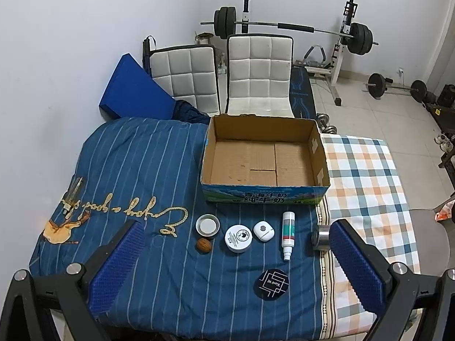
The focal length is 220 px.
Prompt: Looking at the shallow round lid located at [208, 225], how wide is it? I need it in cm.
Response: 6.5 centimetres

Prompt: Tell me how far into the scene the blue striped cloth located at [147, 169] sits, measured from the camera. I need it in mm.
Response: 684 millimetres

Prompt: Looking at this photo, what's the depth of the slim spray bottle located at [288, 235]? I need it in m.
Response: 0.544 metres

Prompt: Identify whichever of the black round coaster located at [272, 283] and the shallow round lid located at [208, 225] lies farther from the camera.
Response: The shallow round lid

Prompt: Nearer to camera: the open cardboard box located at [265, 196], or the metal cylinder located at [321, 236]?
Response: The metal cylinder

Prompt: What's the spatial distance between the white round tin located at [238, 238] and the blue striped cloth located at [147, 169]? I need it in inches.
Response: 14.4 inches

